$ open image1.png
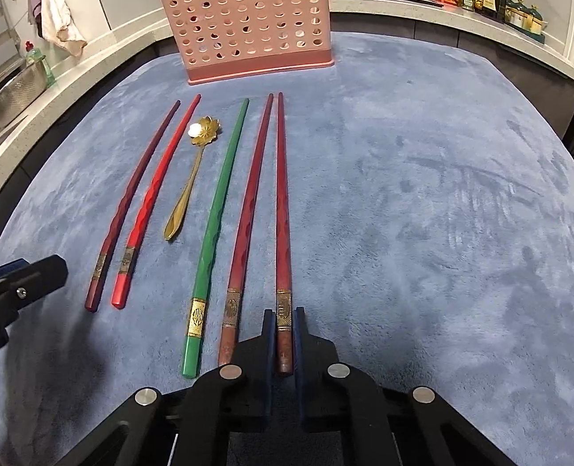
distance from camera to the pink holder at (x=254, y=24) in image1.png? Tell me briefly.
Looks like 23.7 centimeters.

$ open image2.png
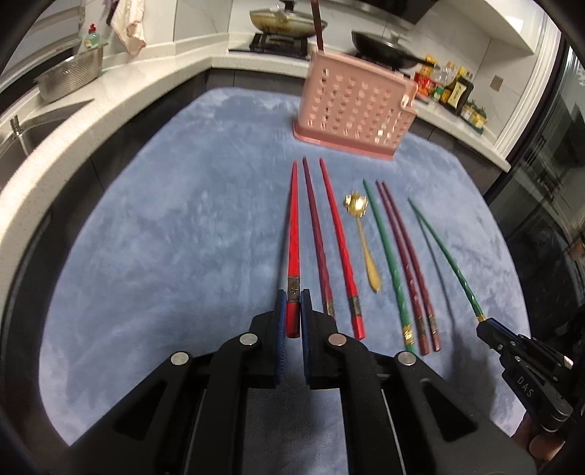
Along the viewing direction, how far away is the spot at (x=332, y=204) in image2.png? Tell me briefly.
The spot at (x=332, y=204) in image2.png sits about 25.4 centimeters away.

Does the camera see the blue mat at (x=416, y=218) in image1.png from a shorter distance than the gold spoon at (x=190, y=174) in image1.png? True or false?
true

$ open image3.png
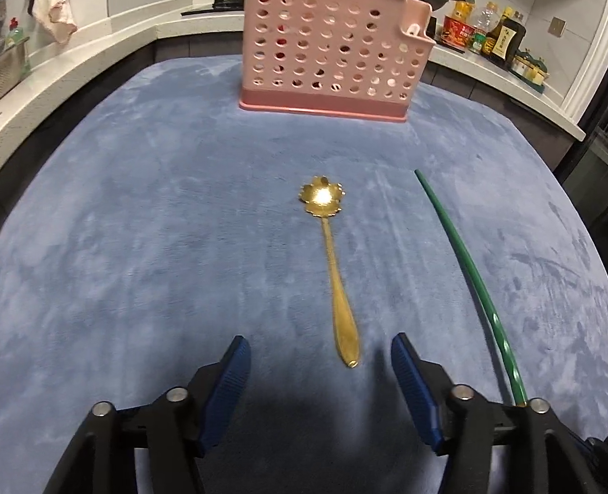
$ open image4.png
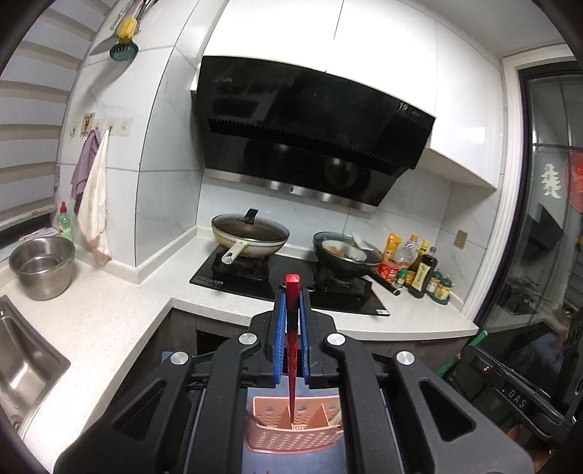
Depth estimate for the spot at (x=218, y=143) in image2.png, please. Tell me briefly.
Estimated at 28.9 centimeters.

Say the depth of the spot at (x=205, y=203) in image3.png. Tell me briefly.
Approximately 17.8 centimeters.

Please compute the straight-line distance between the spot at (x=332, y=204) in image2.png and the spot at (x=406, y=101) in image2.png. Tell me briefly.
Just about 25.1 centimeters.

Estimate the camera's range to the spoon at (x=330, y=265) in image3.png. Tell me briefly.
About 16.0 centimeters.

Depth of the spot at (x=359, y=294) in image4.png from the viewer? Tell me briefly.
Depth: 89.0 centimeters.

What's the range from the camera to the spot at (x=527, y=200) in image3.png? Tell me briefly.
It's roughly 23.8 centimeters from the lens.

